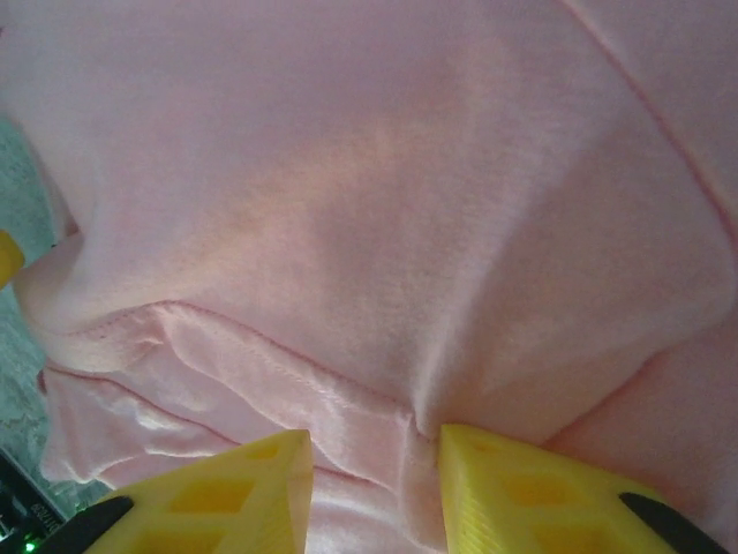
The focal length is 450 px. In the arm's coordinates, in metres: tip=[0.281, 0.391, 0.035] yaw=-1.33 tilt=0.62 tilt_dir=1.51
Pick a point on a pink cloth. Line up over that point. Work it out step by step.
Pink cloth: pixel (360, 222)
Spot straight below the gripper: (398, 426)
Offset right in the image ≈ -0.008 m
Offset up in the image ≈ 0.045 m
Image right, in the arm's axes = (cos(yaw), sin(yaw)) = (cos(-1.33), sin(-1.33)) = (0.238, -0.971)
Image up, in the arm's axes = (-sin(yaw), cos(yaw)) = (0.971, 0.238)
Move = offset right * image right + offset up * image up = -0.008 * (0.238, -0.971) + 0.045 * (0.971, 0.238) = (0.042, 0.018) m
Target = tip + move = (0.281, 0.391) + (0.042, 0.018) = (0.323, 0.409) m
Distance to move = sqrt(0.042^2 + 0.018^2) = 0.046 m
Already lined up (within 0.02 m)? 0.046 >= 0.02, so no
